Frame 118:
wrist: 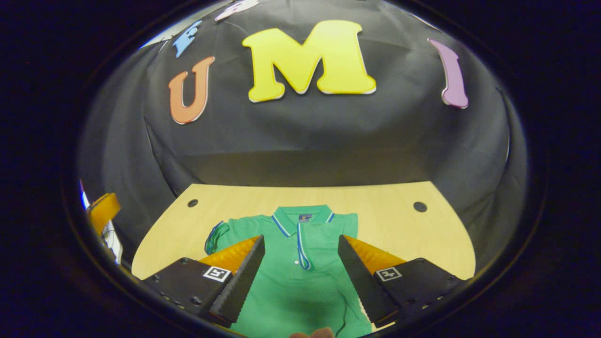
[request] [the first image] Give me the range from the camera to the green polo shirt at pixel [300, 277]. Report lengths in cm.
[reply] 23.8 cm
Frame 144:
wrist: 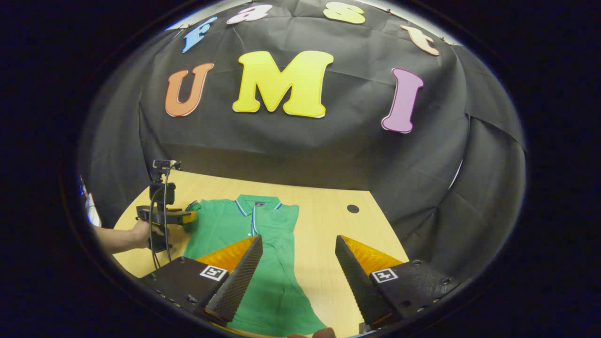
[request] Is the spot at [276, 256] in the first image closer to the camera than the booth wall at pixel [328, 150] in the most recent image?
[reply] yes
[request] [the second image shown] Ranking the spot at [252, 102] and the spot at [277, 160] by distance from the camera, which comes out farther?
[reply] the spot at [277, 160]
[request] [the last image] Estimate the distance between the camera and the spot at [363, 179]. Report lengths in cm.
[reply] 66.3 cm
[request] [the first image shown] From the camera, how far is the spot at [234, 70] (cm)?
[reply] 32.3 cm
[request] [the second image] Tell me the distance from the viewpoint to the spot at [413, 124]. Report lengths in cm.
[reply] 45.7 cm
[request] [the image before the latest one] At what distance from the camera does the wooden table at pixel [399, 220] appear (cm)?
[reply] 34.8 cm
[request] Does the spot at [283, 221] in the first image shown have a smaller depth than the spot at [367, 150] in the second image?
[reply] yes
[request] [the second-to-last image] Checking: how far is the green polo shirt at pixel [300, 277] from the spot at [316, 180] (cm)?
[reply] 35.7 cm
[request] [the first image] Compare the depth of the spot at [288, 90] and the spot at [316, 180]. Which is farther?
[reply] the spot at [316, 180]
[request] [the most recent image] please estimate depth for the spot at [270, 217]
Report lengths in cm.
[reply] 47.7 cm
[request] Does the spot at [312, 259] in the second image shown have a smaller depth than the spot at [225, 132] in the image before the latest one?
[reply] yes
